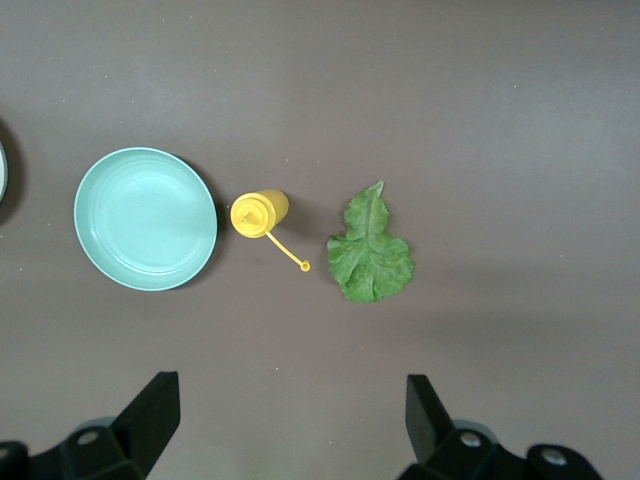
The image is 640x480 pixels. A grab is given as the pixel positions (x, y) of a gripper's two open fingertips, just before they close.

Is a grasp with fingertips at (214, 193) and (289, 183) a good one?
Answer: No

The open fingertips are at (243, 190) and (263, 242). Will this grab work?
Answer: Yes

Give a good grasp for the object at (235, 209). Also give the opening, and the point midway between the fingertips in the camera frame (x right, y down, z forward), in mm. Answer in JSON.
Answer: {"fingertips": [[233, 233], [287, 216]], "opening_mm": 63, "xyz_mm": [-68, -18, 425]}

